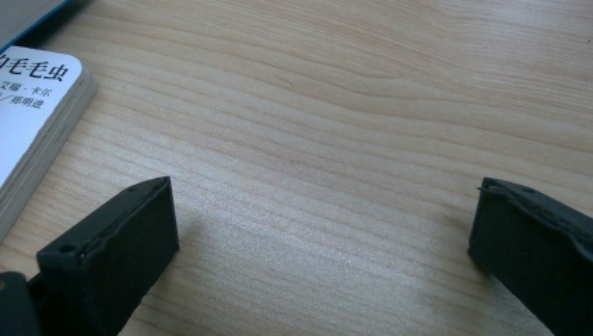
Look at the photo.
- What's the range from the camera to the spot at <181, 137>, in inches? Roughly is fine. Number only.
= 4
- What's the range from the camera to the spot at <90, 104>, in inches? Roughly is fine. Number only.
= 5
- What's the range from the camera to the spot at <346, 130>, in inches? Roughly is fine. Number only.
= 5
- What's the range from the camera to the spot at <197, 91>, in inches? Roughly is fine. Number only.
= 5
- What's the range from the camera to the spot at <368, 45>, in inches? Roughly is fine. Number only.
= 5
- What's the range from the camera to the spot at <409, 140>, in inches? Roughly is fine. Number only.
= 4
